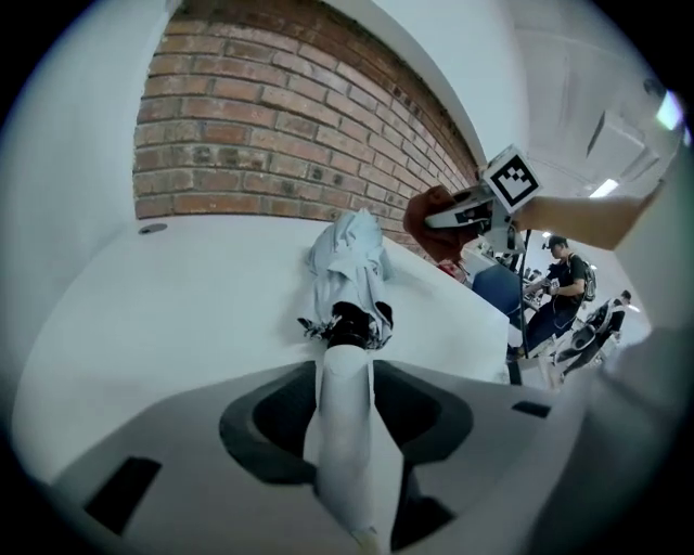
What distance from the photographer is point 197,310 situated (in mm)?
131

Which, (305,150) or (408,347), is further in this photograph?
(305,150)

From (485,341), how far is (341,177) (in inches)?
23.79

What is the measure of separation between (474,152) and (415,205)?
3.642 ft

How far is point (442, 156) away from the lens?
0.733m

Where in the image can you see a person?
(565, 278)

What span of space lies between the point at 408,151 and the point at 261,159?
0.605 m

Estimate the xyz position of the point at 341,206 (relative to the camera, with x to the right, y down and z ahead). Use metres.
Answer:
(-0.031, -0.268, 0.581)

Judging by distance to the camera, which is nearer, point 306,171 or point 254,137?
point 254,137

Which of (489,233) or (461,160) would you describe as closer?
(489,233)

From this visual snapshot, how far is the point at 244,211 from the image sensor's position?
0.402 meters

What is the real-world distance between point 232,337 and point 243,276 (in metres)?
0.098

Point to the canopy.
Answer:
(350,260)

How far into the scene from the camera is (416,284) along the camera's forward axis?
1.117 ft

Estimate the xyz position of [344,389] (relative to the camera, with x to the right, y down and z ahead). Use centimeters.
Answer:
(-0.3, 6.8, 8.9)

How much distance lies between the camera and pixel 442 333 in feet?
0.730

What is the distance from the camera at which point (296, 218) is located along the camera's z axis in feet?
1.675

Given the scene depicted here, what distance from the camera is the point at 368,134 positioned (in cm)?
47.0

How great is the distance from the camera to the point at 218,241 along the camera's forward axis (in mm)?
254
